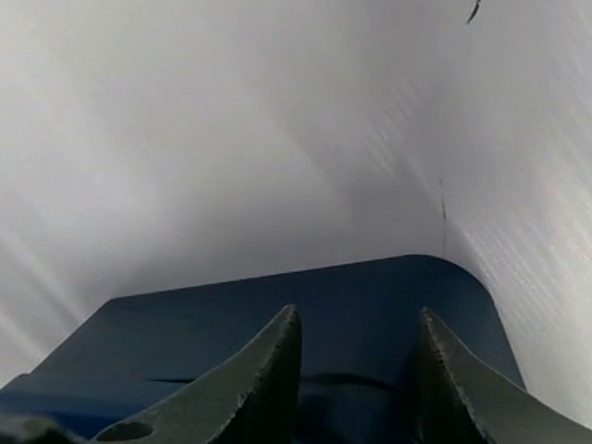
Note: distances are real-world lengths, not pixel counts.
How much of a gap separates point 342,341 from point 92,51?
0.389ft

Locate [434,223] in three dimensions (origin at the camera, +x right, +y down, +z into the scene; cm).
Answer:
(4.1, 0.0, 17.2)

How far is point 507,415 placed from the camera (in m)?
0.078

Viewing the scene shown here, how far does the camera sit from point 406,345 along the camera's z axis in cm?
14.9

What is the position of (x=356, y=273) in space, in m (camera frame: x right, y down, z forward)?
(0.019, 0.016, 0.187)

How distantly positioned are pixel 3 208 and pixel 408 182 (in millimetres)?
182

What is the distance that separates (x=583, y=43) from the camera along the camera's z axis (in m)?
0.128

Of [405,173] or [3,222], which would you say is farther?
[3,222]

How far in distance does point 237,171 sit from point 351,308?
0.194 ft

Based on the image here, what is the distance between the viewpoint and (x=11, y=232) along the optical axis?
0.274 metres

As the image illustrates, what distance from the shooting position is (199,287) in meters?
0.235

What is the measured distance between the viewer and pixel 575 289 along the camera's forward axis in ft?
0.532

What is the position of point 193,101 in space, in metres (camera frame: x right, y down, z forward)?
(-0.031, -0.036, 0.187)

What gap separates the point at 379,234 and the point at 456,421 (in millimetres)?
107

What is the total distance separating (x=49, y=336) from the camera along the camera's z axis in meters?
0.313

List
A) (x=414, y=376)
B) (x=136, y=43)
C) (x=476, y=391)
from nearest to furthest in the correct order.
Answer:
(x=476, y=391)
(x=414, y=376)
(x=136, y=43)

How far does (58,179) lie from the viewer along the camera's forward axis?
238 millimetres

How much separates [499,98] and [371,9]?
1.50 inches

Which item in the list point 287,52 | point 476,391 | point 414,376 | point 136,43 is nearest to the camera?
point 476,391

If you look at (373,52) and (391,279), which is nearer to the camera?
(373,52)

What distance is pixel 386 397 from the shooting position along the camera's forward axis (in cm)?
13.7

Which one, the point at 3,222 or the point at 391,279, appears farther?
the point at 3,222
